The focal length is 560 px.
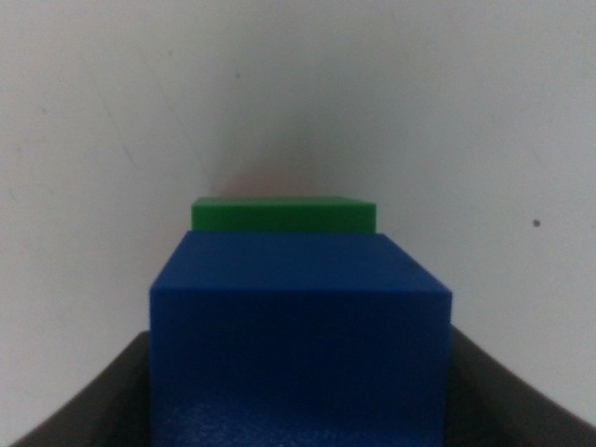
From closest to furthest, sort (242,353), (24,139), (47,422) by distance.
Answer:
(47,422)
(242,353)
(24,139)

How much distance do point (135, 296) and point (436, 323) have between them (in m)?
0.166

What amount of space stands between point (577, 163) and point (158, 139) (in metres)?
0.184

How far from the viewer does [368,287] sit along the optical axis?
0.120 metres

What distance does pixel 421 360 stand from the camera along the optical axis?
0.357 feet

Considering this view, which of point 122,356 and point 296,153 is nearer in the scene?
point 122,356

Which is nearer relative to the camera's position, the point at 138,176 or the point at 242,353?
the point at 242,353

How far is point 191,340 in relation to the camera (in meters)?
0.107

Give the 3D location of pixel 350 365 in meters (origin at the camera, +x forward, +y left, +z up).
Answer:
(0.113, -0.011, -0.028)

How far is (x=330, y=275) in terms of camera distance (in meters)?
0.134

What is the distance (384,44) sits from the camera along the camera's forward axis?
0.244 m

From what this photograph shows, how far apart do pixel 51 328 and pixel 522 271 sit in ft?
0.689

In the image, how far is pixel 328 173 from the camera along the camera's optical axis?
246 mm

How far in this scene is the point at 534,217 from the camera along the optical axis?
254 millimetres

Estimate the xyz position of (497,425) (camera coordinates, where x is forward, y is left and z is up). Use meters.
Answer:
(0.080, -0.028, -0.028)

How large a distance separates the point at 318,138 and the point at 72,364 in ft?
0.481

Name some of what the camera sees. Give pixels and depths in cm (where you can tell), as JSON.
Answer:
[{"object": "green cube", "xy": [284, 214]}, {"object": "blue cube", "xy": [299, 335], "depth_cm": 11.3}]

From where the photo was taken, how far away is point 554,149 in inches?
9.94
